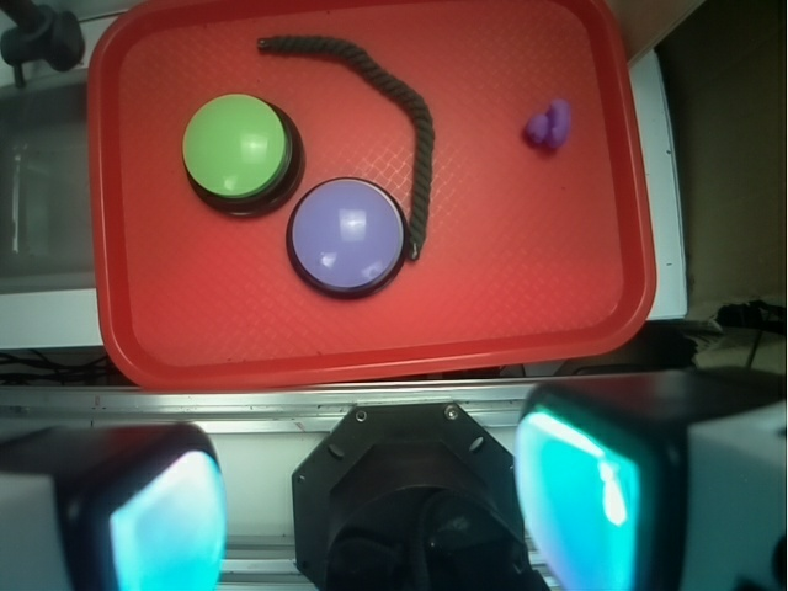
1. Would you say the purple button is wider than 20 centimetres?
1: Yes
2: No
2
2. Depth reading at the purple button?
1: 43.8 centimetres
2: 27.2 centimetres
2
